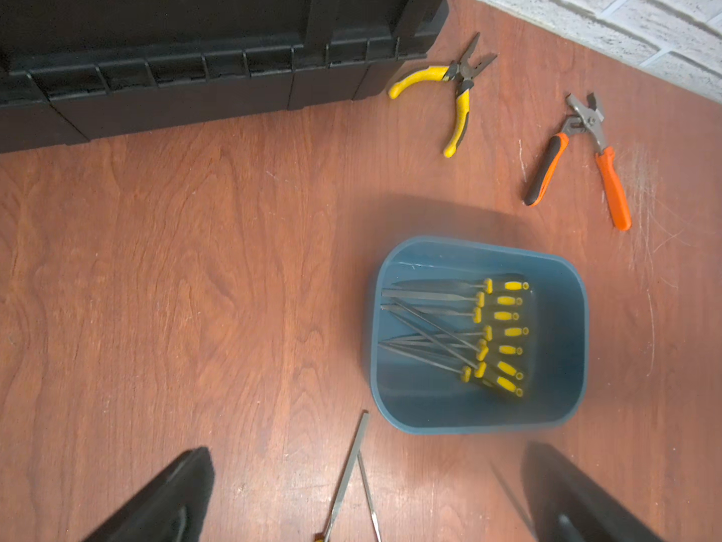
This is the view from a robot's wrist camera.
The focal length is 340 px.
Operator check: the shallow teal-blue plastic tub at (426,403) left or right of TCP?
right
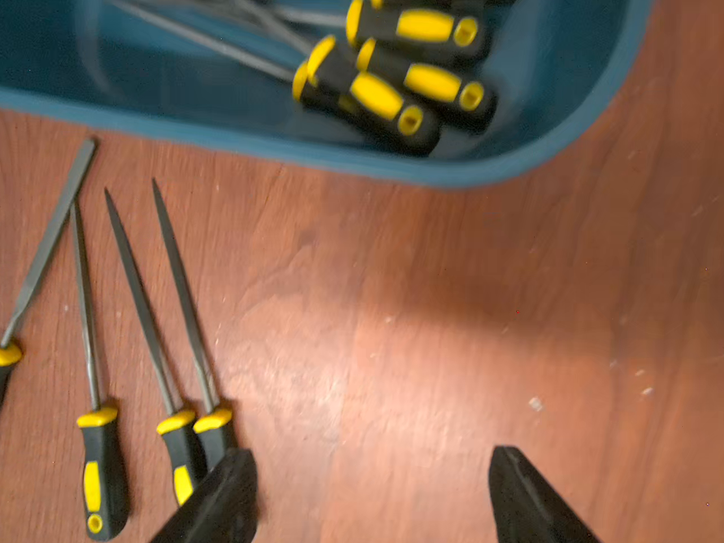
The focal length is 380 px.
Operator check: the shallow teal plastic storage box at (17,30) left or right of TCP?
left
